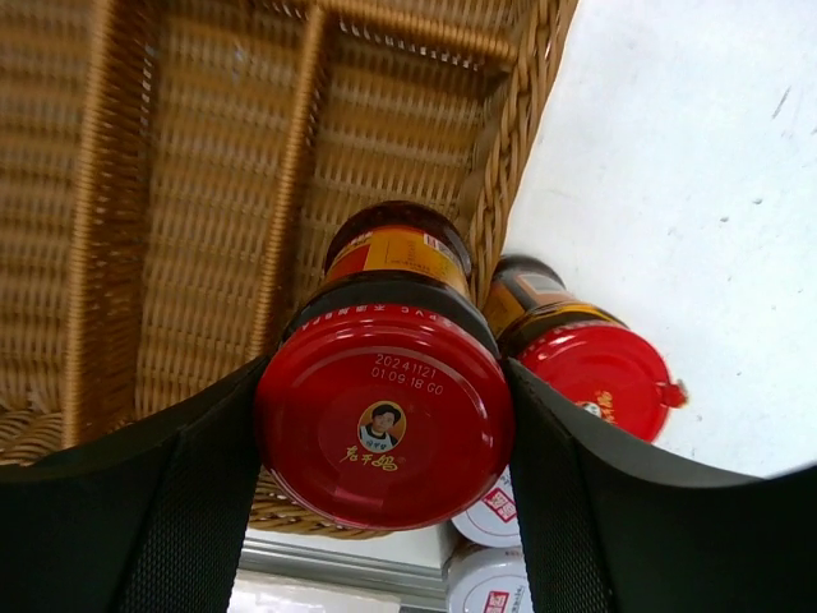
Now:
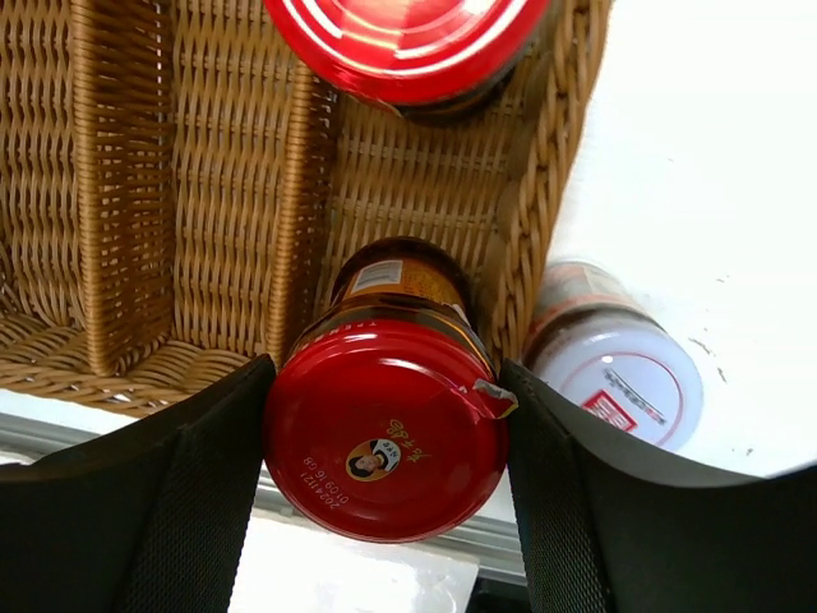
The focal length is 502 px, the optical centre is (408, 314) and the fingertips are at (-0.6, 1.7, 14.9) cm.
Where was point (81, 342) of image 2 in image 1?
[42, 427]
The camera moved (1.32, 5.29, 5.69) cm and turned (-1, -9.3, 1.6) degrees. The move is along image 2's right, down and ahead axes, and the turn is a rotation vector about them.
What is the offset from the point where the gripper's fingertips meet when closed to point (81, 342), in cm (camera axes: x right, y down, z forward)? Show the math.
Same point in image 1: (42, 427)
Lens distortion: small
Without the rotation = (42, 427) rotated by (1, 9.3, -1.6) degrees = (158, 416)
Shift in x = 158 - 81 = 77 px
Pixels from centre = 158 - 408 = -250 px
Depth = (focal length * move right - pixels from centre * move ahead) / shift = (502 * 1.32 - (-250) * 5.69) / 77 = (662.64 - (-1422.5)) / 77 = 2085.14 / 77 = 27.1 cm
Right of the camera: about -18.0 cm
Down from the camera: about 1.6 cm
Offset = (right, down, depth) - fingertips = (-18.0, 1.6, 27.1) - (-0.6, 1.7, 14.9) = (-17.4, -0.1, 12.2) cm
Between the fingers? no
